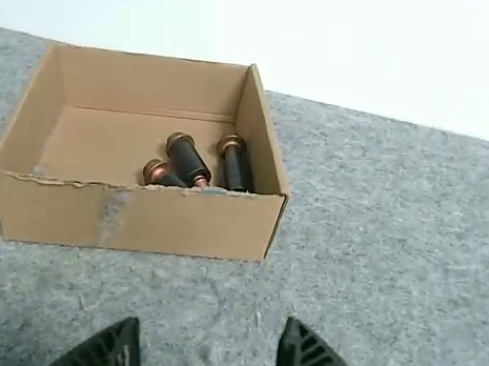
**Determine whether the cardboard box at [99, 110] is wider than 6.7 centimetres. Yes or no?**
yes

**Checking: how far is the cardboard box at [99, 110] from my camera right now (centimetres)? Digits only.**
36.6

